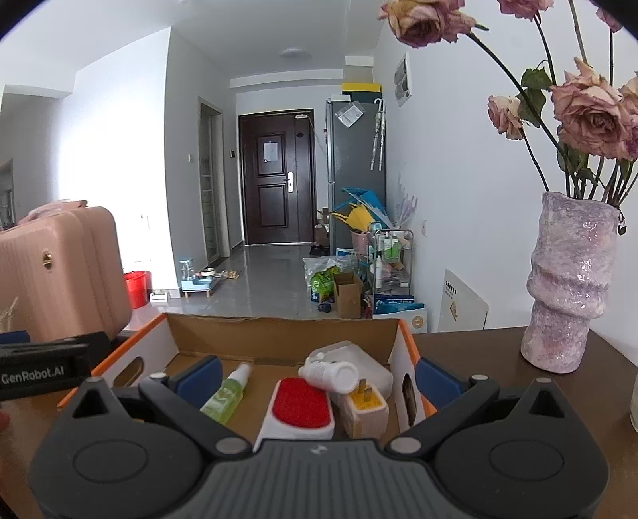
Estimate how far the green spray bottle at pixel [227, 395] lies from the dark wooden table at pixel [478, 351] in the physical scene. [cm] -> 34.3 centimeters
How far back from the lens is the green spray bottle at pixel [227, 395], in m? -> 0.279 meters
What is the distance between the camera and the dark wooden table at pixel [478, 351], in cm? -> 38.4 centimeters
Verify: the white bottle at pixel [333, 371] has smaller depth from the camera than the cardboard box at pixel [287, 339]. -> Yes
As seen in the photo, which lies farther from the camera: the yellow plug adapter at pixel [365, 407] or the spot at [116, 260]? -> The spot at [116, 260]
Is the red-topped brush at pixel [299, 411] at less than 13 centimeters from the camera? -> No
